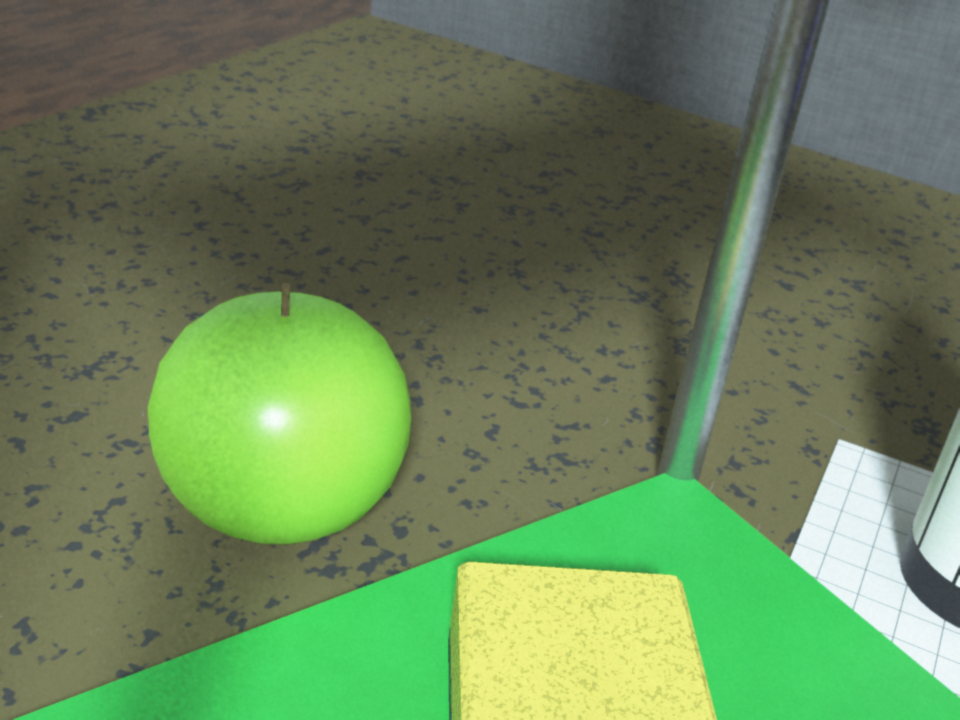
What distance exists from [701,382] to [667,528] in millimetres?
51

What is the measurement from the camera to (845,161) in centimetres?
73.5

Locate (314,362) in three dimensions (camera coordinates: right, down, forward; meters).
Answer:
(-0.049, 0.001, 0.346)

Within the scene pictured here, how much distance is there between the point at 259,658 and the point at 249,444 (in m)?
0.060

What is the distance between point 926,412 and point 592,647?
0.830 ft

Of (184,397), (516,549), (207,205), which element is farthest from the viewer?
(207,205)

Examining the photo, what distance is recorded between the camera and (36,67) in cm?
260.5

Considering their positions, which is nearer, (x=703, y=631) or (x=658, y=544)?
(x=703, y=631)

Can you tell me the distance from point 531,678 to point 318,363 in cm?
11.1

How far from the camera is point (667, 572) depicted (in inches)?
15.05

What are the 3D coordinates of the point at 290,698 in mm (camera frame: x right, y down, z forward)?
(-52, 92, 321)

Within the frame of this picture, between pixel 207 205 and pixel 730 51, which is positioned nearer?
pixel 207 205

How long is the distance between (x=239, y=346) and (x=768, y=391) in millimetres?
245

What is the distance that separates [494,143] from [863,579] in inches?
14.78

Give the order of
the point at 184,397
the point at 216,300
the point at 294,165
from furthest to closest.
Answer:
1. the point at 294,165
2. the point at 216,300
3. the point at 184,397

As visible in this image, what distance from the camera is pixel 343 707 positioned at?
1.053 ft

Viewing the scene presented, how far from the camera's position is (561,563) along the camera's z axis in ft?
1.247

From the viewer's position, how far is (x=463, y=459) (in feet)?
1.421

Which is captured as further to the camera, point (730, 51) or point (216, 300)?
point (730, 51)

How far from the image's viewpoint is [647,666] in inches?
12.00

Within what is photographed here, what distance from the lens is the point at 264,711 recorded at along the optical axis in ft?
1.039

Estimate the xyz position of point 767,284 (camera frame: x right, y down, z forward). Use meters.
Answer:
(0.141, -0.037, 0.580)

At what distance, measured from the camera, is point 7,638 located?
33.8 centimetres
